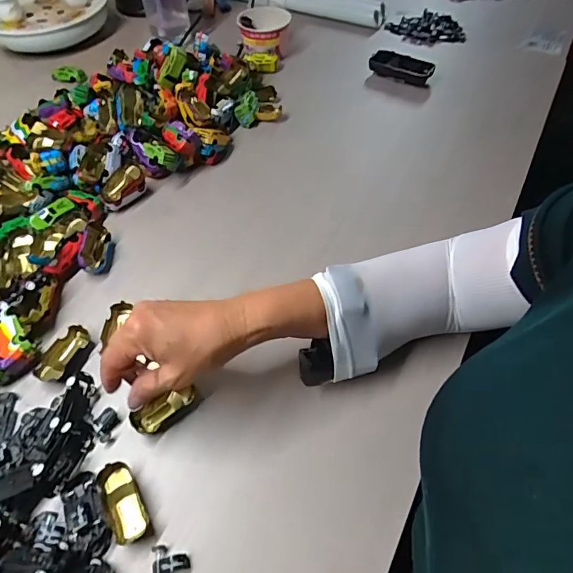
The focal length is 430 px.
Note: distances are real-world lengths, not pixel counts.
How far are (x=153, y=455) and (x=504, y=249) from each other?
1.163 ft

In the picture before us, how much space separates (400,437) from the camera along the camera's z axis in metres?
0.40

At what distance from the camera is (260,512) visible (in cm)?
38.0

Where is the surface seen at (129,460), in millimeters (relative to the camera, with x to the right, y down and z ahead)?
(-142, 157, 391)

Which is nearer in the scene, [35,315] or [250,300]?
[250,300]

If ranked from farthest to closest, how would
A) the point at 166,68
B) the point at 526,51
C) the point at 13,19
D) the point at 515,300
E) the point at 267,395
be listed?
the point at 13,19, the point at 526,51, the point at 166,68, the point at 267,395, the point at 515,300

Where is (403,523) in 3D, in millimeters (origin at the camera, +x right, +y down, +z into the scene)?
(100, 202, 368)

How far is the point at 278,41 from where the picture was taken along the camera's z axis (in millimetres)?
744

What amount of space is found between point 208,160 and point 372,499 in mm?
492

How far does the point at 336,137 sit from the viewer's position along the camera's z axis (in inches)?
29.85

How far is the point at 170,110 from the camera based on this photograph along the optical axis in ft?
2.13

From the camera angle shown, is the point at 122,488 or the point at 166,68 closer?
the point at 122,488

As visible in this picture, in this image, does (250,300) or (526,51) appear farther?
(526,51)

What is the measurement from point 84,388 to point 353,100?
59.0 centimetres

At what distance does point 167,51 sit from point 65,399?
0.53m

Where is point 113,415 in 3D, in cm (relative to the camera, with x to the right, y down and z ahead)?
(-16.5, 12.3, 41.2)

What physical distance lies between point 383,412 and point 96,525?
0.26 metres

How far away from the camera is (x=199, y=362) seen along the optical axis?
340 millimetres

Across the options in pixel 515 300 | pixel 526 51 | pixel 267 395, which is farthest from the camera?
pixel 526 51

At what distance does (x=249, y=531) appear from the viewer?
37.1 centimetres

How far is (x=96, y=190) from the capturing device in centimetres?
59.2

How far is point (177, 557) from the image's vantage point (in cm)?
33.7

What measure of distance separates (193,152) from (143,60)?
20.6 cm
